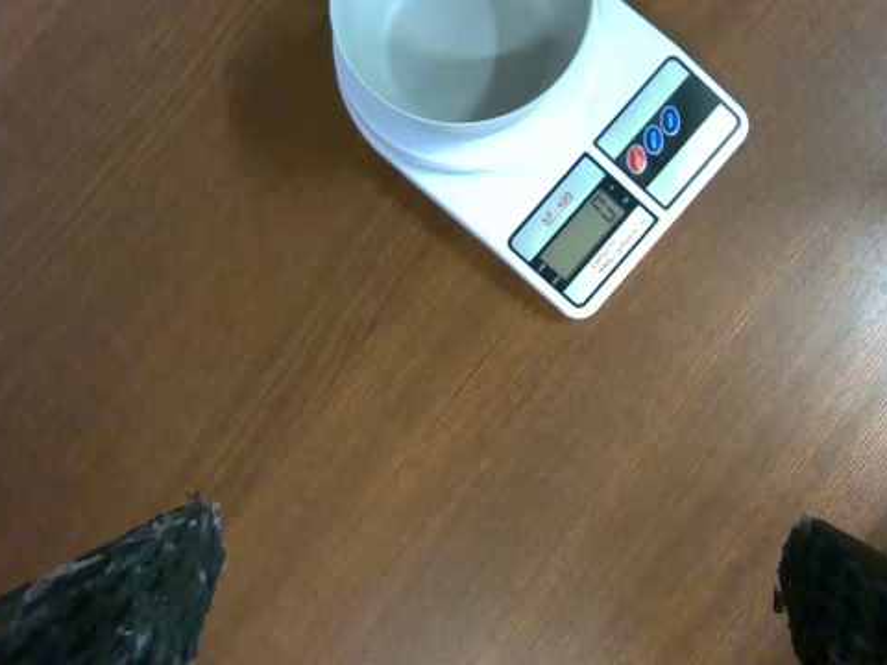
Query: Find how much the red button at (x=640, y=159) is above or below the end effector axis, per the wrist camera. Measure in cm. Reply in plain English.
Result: Around 1.3 centimetres up, I think.
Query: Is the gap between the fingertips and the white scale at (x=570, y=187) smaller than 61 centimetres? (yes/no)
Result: Yes.
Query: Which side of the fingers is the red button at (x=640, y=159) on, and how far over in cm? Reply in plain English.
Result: 7.2 centimetres to the right.
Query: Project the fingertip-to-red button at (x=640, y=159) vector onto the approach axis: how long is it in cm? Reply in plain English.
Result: Looks like 27.0 centimetres.
